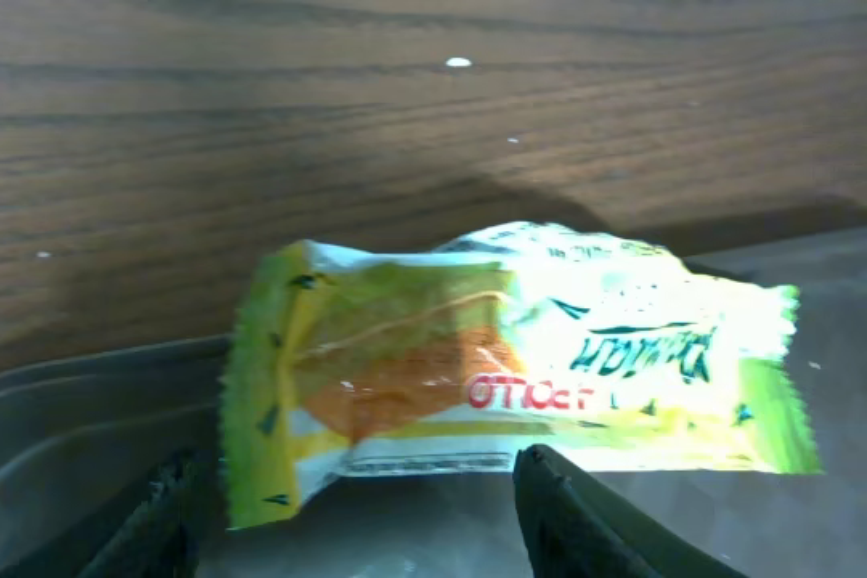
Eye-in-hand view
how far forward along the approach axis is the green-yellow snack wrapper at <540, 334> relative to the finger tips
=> roughly 2.5 centimetres
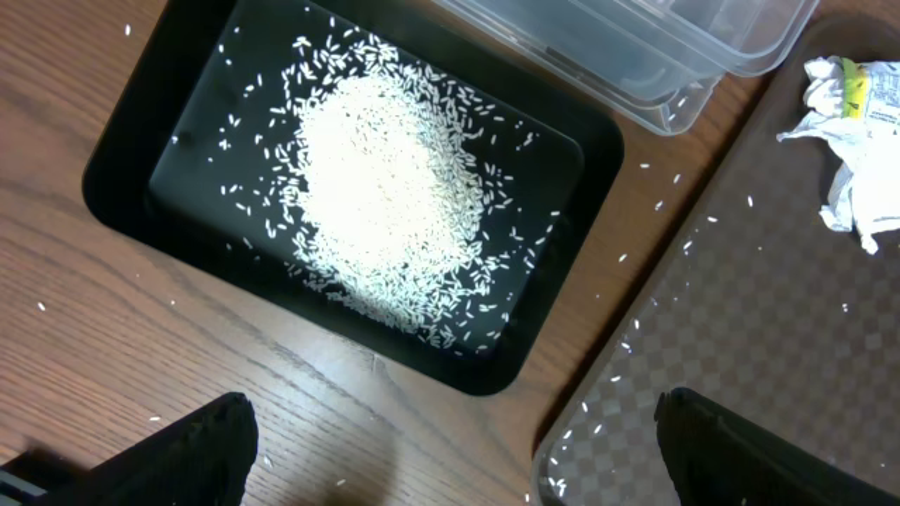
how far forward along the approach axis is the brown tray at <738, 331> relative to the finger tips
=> roughly 19.3 centimetres
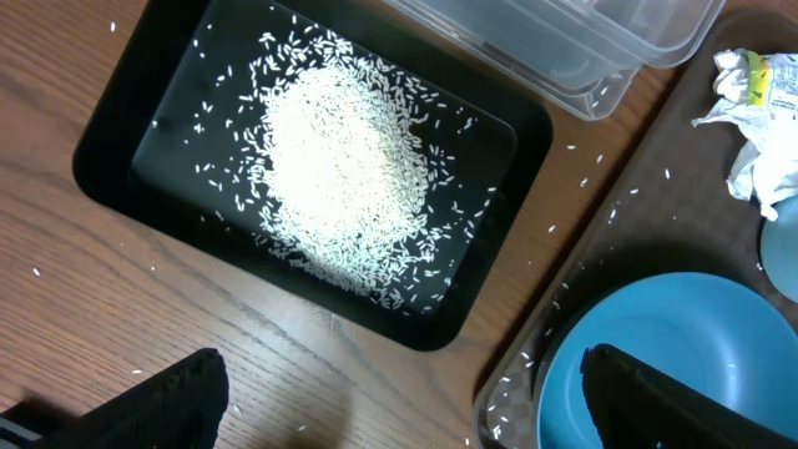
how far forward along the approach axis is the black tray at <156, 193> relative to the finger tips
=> roughly 19.9 centimetres
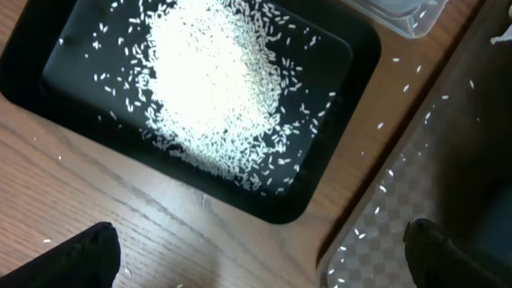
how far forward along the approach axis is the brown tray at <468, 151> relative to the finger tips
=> roughly 20.5 centimetres
